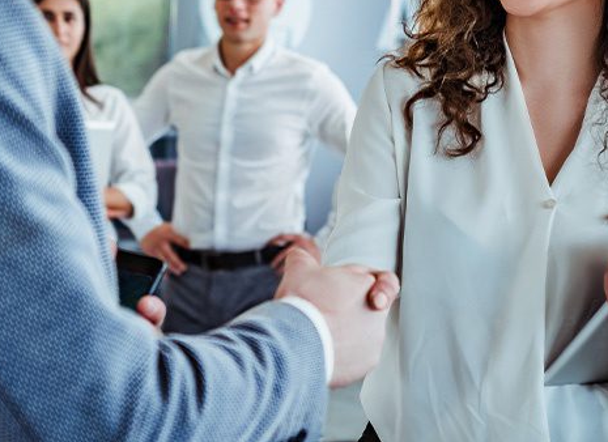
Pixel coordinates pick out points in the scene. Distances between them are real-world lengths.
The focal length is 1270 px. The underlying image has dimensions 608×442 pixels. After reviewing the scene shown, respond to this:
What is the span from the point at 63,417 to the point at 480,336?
0.88 meters

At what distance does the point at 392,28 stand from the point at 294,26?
0.58 meters

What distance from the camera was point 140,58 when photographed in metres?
6.34

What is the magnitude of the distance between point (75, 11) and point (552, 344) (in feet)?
10.0

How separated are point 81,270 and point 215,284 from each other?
3483 millimetres

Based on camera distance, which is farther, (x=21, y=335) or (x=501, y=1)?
(x=501, y=1)

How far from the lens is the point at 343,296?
1081mm

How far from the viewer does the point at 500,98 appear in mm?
1695

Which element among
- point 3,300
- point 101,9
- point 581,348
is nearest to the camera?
point 3,300

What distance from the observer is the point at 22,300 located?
2.62 ft

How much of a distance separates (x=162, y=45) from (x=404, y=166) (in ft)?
15.9

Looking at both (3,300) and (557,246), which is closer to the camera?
(3,300)

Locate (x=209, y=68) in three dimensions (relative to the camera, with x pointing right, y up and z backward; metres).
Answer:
(-0.34, 0.54, -4.52)

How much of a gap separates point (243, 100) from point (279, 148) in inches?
8.3

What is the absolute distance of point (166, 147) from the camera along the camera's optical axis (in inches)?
256

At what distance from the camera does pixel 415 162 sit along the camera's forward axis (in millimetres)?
1660

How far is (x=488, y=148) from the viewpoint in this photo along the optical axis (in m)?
1.65

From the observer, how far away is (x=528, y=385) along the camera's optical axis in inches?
62.2

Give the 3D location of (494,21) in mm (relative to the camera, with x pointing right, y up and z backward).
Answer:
(282, 294, -1859)

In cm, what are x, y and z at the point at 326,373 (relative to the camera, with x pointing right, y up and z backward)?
(2, -12, -100)

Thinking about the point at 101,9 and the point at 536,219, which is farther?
the point at 101,9

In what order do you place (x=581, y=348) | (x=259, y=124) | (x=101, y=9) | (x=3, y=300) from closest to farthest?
(x=3, y=300)
(x=581, y=348)
(x=259, y=124)
(x=101, y=9)

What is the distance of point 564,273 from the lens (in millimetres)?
1630
